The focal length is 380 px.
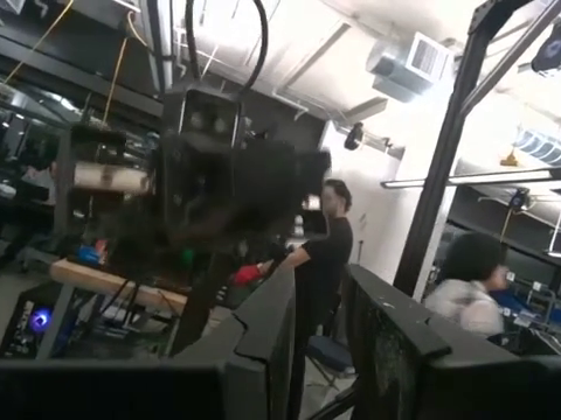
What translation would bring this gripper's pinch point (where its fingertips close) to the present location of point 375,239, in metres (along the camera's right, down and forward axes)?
(1.130, 0.336, 4.400)

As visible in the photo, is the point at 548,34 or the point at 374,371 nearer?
the point at 374,371

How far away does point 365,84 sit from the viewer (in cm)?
376.7

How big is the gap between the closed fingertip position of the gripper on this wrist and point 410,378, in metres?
0.050

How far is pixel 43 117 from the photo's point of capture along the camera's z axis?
13.869 ft

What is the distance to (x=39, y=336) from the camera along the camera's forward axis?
2.113m

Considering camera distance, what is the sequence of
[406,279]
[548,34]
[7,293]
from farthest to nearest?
[7,293], [548,34], [406,279]

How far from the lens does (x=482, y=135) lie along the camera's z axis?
3.189 meters

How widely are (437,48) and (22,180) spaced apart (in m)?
4.121

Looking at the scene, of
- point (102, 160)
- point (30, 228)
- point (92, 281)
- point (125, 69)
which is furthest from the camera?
point (125, 69)

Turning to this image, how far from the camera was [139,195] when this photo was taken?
0.204 meters

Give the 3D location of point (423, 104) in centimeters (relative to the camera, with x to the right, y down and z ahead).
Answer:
(115.0, -84.9, 301.3)

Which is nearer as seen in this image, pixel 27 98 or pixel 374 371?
pixel 374 371

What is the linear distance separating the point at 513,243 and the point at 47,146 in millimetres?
5729

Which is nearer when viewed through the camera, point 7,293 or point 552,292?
point 7,293

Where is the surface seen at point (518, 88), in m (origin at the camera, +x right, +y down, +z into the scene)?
(1.824, -0.936, 2.847)

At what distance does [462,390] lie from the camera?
4.6cm

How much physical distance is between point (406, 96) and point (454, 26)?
575 millimetres

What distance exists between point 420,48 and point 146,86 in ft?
10.202

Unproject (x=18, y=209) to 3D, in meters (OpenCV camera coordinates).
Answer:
(-2.649, -0.006, 3.843)

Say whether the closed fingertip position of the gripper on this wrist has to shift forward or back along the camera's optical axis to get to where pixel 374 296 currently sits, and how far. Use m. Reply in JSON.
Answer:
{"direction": "back", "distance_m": 0.029}

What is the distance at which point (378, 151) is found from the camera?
15.639ft

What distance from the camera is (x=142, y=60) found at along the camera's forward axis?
14.475 ft

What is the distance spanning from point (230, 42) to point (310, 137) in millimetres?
1581

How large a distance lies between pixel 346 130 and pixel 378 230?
4.269ft

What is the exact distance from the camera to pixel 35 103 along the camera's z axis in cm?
421.4

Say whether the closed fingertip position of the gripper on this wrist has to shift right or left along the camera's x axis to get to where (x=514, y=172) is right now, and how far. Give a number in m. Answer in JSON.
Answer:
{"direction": "right", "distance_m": 1.804}
